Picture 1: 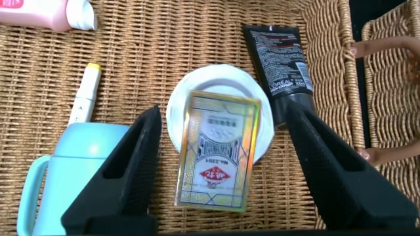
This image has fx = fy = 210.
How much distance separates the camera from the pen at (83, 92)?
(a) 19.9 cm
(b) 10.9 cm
(a)
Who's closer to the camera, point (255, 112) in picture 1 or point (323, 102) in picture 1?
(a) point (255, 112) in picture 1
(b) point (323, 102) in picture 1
(a)
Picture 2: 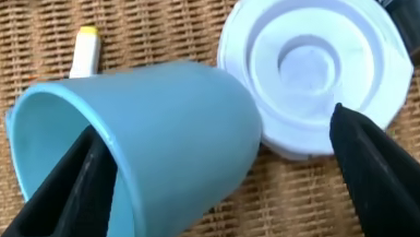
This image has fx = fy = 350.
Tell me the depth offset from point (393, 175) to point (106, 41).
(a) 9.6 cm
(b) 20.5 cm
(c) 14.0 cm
(c)
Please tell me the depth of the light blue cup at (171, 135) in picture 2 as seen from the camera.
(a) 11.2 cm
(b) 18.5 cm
(a)
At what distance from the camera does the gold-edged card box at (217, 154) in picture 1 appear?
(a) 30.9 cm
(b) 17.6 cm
(b)
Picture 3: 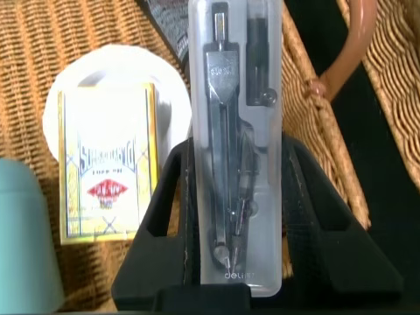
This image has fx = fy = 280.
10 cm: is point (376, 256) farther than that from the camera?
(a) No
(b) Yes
(a)
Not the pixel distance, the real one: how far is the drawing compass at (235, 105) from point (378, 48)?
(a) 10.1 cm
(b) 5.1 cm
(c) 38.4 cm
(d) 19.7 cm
(d)
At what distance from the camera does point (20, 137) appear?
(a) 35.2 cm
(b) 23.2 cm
(b)
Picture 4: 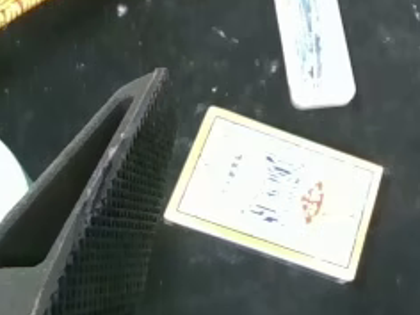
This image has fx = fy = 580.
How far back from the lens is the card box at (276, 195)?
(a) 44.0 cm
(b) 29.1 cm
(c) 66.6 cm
(b)
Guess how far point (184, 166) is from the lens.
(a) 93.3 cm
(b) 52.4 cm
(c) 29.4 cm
(c)
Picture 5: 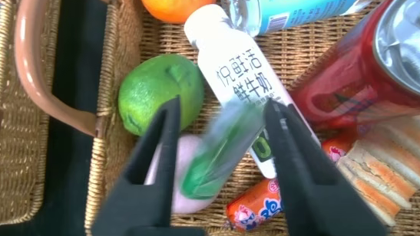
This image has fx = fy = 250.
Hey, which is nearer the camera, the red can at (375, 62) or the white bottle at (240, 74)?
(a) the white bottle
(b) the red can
(b)
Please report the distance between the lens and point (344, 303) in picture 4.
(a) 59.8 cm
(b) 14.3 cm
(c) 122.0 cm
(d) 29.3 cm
(d)
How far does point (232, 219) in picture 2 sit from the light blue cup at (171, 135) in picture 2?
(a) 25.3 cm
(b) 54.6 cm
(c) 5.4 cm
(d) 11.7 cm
(d)
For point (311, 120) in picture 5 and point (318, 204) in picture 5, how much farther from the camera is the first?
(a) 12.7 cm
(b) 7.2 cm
(a)
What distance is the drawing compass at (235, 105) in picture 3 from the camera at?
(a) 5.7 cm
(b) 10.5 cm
(b)
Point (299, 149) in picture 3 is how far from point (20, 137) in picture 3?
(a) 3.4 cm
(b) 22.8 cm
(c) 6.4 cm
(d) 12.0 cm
(b)
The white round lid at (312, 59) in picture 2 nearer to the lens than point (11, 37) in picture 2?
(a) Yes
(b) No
(a)
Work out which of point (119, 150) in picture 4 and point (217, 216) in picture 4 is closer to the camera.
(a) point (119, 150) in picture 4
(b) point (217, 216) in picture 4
(a)
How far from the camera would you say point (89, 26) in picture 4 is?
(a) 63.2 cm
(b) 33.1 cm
(b)
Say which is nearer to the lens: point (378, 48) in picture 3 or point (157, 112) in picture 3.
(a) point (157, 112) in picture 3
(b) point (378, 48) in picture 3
(a)
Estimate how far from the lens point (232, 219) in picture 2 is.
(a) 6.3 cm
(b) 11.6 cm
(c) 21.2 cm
(c)
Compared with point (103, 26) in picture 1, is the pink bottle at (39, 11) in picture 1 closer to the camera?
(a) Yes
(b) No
(a)
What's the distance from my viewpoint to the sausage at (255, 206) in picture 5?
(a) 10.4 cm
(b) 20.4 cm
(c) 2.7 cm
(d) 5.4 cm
(b)
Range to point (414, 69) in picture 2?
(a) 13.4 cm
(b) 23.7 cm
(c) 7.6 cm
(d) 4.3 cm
(b)
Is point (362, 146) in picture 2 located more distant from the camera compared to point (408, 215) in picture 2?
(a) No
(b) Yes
(b)
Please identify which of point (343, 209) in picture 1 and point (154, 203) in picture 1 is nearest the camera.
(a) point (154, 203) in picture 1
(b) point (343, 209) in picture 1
(b)
